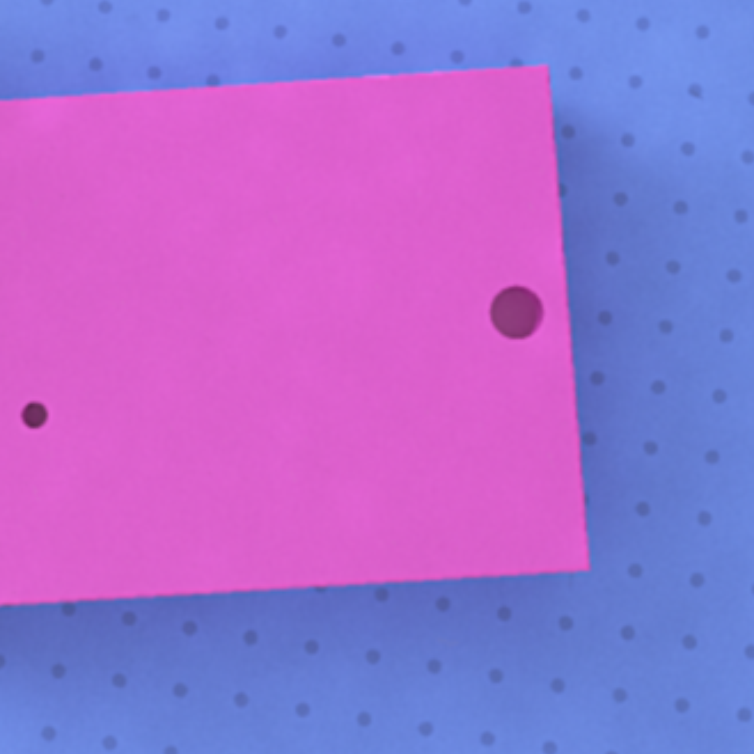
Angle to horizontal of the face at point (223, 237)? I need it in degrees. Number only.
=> 0
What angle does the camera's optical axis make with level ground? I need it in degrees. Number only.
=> 86
